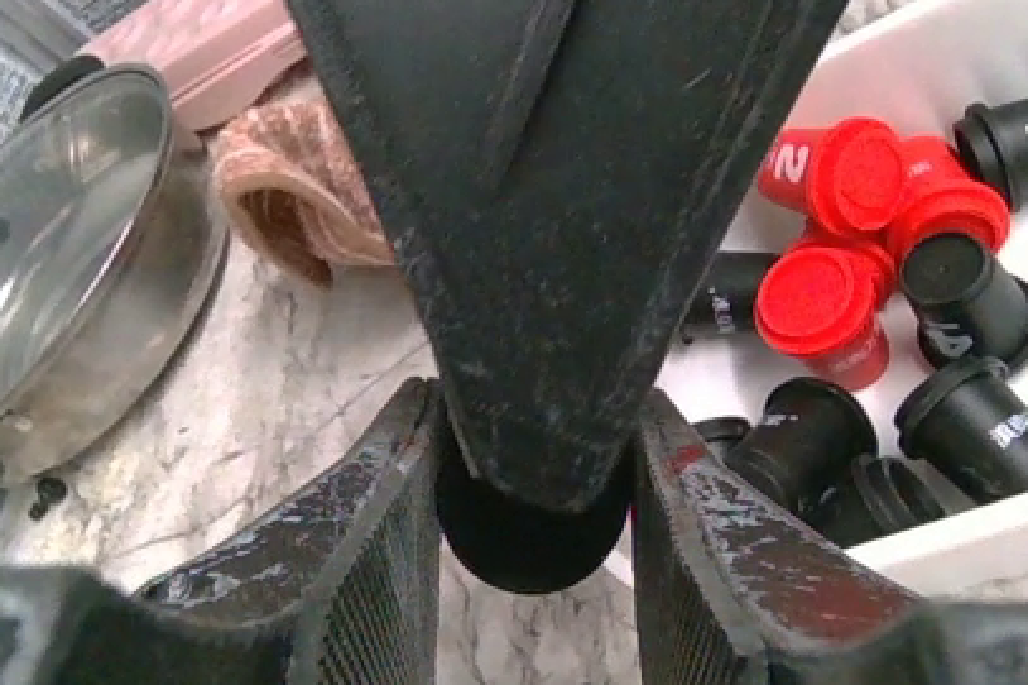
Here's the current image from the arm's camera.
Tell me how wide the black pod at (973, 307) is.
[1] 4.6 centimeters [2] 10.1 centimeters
[1]

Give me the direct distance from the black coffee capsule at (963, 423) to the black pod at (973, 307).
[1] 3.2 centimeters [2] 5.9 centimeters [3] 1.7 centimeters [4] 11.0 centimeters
[1]

